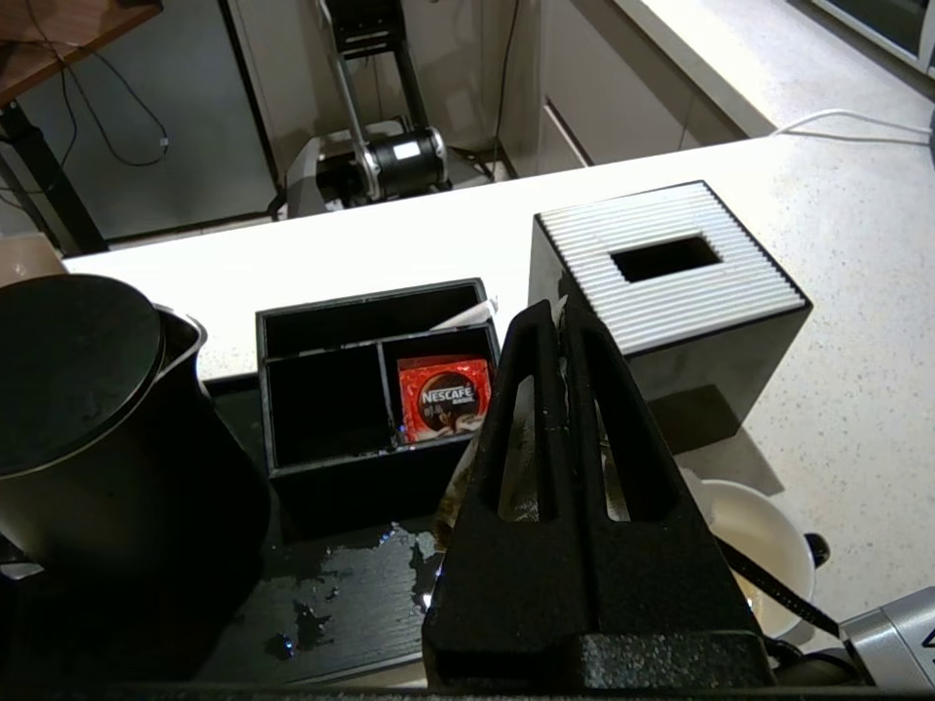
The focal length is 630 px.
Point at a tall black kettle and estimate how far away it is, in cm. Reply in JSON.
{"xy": [45, 405], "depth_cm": 27.9}
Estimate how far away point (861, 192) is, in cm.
69.6
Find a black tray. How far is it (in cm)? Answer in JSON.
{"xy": [321, 624], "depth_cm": 40.1}
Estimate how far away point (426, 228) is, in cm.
63.1
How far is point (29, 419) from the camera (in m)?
0.274
